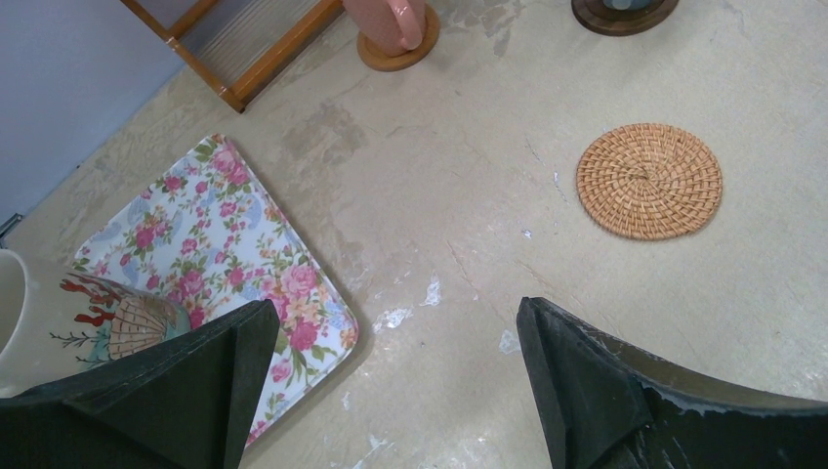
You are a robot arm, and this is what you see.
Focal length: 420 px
> In order to align with the floral tray at (199, 244), should the arm translate left or right? Tell me briefly.
Looks like left.
> Tell me the distance from the camera to the cream mug at (78, 321). Tell me briefly.
Approximately 28.2 centimeters.
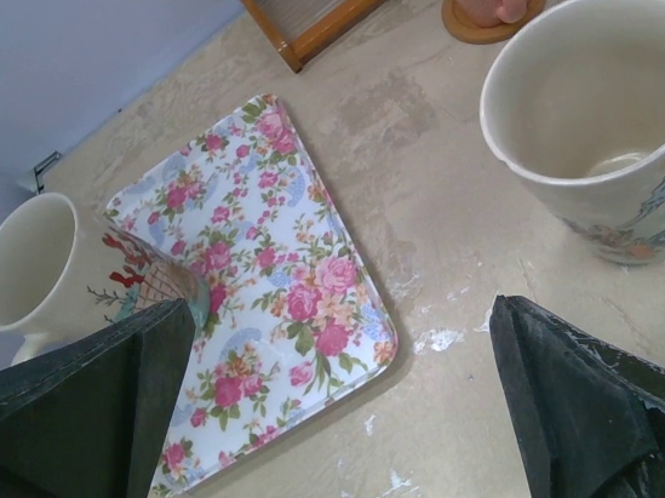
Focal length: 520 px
> In order to align with the mug at (72, 274), should the arm translate left or right? Tell me briefly.
Looks like left.
> Tell me the distance from the camera to the mug at (72, 274). Tell me briefly.
Approximately 31.2 centimeters.
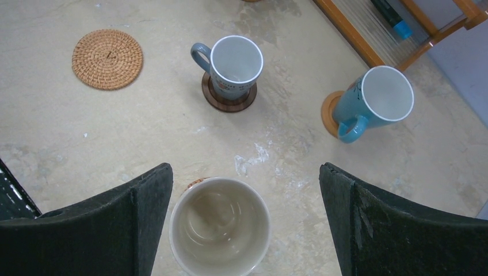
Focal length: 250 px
> In order to align with the cup at (234, 57), should the arm translate left or right? Tell me briefly.
Looks like left.
> Tell me the distance from the camera to the tan woven round coaster at (107, 53). Tell me briefly.
Approximately 37.3 centimeters.
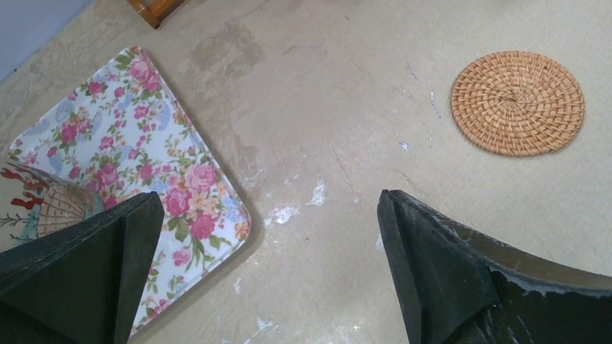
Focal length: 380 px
> In order to align with the bare woven coaster at (515, 96), should the arm translate left or right? Tell me briefly.
Looks like right.
> Tell me the distance from the camera to the bare woven coaster at (515, 96). Tell me briefly.
Approximately 31.3 centimeters.
